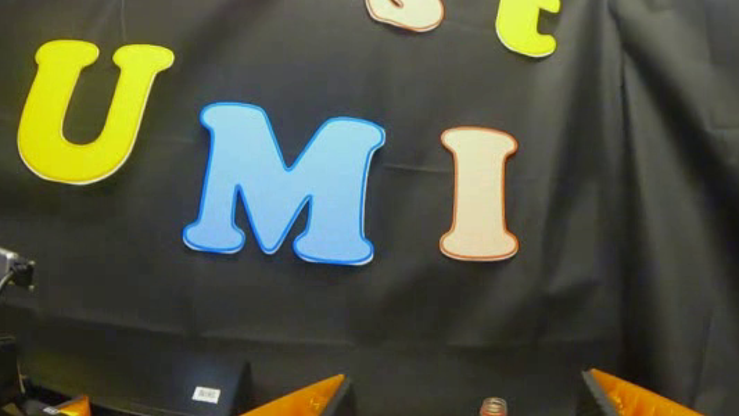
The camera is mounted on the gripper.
Is pixel [588, 72] or is pixel [223, 153] the farther one from the camera? pixel [588, 72]
Tell me how far into the scene pixel [215, 219] sits, measured from the camera. A rough figure will do. about 29 inches
what is distance of pixel [663, 204] to the camera
A rough figure will do. about 32 inches
Who is nearer to the camera, pixel [642, 57] or pixel [398, 379]? pixel [398, 379]
Determine whether pixel [542, 243] is positioned at a distance of less than 60 inches from the camera. (yes/no) yes
Pixel [642, 57] from pixel [542, 243], distance? A rough figure will do. about 24 inches
Q: distance between pixel [588, 72] and pixel [398, 379]? A rough figure will do. about 36 inches
